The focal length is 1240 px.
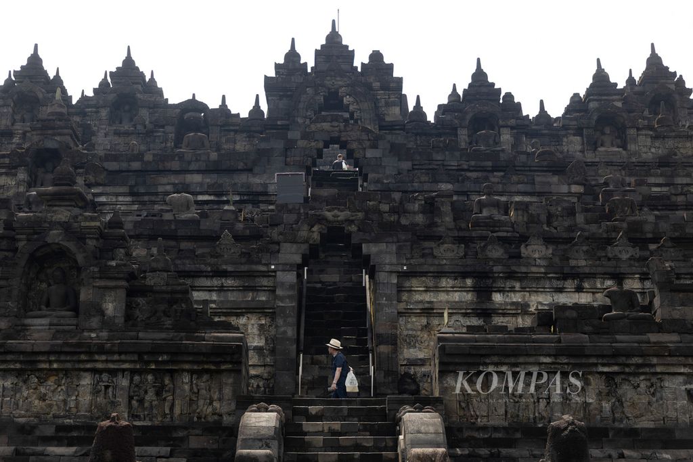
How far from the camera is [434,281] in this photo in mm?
33938

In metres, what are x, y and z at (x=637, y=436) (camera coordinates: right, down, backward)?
(6.04, 4.26, -25.77)

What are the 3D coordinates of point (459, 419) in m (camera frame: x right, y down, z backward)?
(2.42, 4.05, -26.73)

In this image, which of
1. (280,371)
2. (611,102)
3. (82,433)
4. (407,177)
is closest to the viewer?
(82,433)

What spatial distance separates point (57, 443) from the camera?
1000 inches

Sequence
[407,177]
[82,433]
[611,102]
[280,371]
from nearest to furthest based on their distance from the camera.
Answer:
[82,433], [280,371], [407,177], [611,102]

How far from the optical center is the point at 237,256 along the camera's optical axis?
34.5 m

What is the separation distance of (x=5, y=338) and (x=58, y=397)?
6.25ft

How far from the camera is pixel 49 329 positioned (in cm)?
2781

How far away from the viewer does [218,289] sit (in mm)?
34156

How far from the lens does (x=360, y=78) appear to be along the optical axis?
56.0 meters

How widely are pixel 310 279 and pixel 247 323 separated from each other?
378 centimetres

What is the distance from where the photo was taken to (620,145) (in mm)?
52500

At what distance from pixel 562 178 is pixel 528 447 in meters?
20.8

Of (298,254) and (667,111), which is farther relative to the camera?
(667,111)

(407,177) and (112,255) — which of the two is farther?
(407,177)

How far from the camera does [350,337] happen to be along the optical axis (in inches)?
1329

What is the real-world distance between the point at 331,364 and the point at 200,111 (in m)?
27.1

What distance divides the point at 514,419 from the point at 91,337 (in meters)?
9.38

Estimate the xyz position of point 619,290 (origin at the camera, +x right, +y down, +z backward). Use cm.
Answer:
(617, 135, -2811)

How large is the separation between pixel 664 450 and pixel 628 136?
28.4m

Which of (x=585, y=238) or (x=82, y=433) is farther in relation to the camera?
(x=585, y=238)

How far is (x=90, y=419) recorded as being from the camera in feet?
87.2
